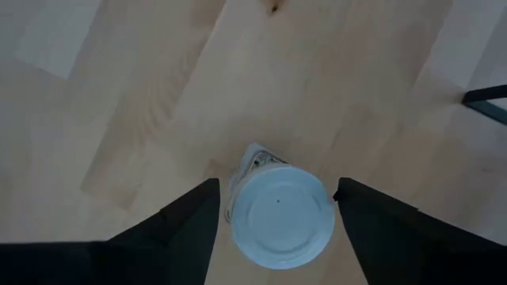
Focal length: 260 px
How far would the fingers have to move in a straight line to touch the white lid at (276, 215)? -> My estimate: 0.5 inches.
